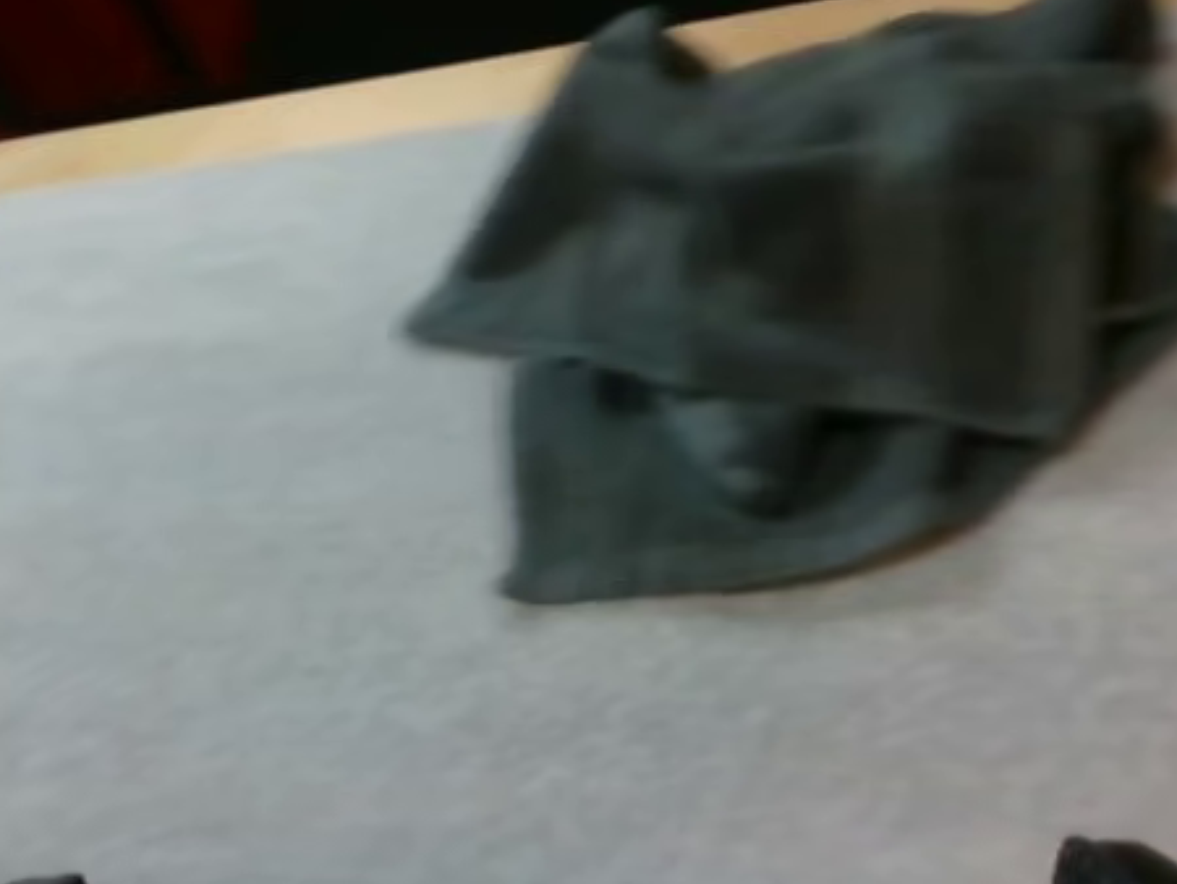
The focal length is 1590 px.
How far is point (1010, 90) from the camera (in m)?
0.527
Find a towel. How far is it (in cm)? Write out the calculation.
Position in the image: (804, 296)
Edge pixels: (516, 372), (1165, 138)
Apparent size = sqrt((1165 - 516)^2 + (372 - 138)^2) = 690 px
Physical size ≈ 22.7 cm
Distance = focal length * physical size / apparent size = 1590 * 22.7 / 690 = 52.3 cm
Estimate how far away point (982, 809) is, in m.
0.422
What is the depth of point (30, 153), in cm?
88.0
